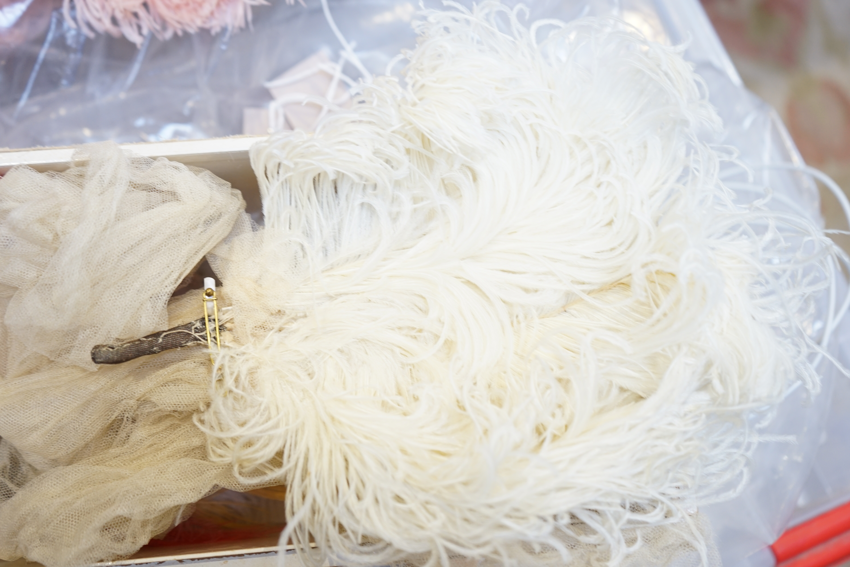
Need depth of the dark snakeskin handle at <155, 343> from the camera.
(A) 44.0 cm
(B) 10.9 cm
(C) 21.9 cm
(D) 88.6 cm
(C) 21.9 cm

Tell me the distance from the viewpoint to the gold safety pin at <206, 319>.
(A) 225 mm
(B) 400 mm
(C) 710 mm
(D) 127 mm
(A) 225 mm

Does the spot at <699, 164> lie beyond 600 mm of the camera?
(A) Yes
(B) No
(B) No

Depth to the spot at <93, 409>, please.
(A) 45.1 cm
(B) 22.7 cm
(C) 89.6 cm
(B) 22.7 cm

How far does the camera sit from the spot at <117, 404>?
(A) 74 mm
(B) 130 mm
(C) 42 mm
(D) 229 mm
(D) 229 mm

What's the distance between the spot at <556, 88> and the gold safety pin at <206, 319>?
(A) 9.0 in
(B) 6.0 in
(B) 6.0 in

